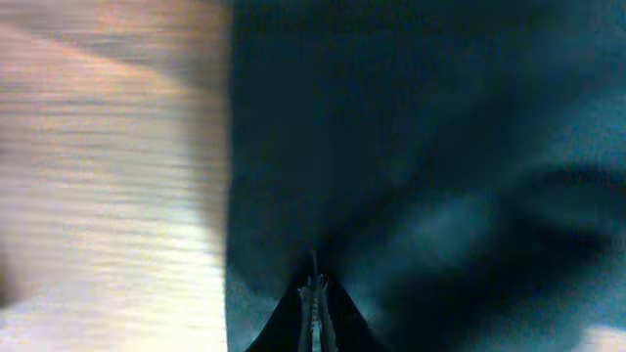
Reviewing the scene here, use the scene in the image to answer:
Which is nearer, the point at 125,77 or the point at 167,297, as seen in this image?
the point at 125,77

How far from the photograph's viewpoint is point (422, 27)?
70mm

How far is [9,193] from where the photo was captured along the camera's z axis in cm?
9.0

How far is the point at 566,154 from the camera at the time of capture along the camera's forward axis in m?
0.077

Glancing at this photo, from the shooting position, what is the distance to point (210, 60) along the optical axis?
74 millimetres

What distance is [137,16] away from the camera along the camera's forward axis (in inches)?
2.80

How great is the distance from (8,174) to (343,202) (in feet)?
0.307

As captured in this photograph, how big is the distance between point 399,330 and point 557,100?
0.258ft

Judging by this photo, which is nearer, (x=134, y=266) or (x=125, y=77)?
(x=125, y=77)

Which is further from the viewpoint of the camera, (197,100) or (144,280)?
(144,280)

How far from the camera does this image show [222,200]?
0.287 feet

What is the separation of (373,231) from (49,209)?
94mm

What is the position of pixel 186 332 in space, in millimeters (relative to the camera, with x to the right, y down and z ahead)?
(-44, 53, 107)

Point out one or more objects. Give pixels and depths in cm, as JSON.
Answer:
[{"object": "black fabric", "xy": [421, 147], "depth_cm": 8.0}]

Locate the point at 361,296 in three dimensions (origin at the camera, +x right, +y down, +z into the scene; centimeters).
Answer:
(1.4, 3.7, 9.7)

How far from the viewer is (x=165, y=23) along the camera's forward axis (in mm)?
71

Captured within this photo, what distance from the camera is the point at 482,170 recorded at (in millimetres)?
81

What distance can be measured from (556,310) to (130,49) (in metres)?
0.136
